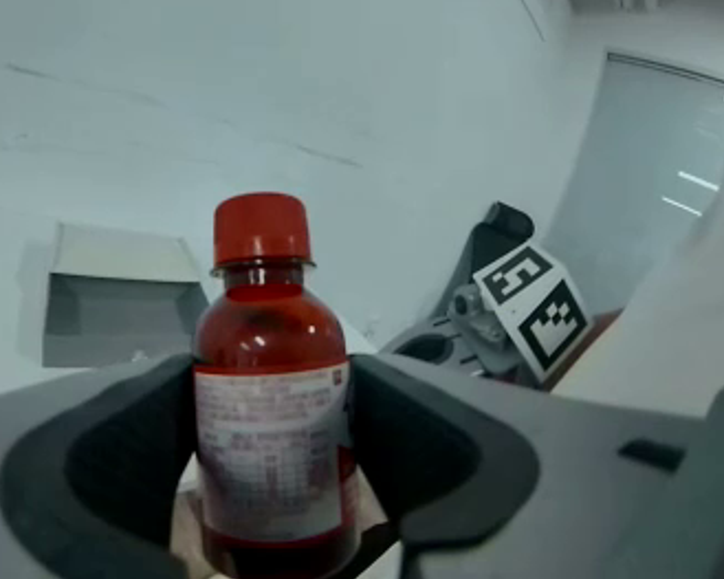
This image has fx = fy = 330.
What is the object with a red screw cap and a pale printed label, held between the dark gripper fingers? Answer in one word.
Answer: Bottle
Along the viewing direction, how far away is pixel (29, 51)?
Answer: That's 29.0 cm.
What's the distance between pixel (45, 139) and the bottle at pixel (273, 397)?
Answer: Roughly 71.2 cm.
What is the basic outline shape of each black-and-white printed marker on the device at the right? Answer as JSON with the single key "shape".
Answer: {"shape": "square"}
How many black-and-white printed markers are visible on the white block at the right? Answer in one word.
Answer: Two
